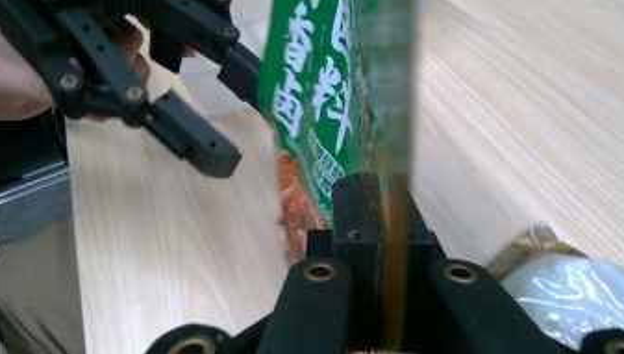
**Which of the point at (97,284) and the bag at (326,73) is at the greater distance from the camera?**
point at (97,284)

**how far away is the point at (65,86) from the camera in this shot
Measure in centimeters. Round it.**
16

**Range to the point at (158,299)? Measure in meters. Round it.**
0.25

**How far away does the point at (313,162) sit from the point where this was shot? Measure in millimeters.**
162

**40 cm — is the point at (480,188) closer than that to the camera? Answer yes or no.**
yes

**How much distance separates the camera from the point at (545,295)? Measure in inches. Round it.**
7

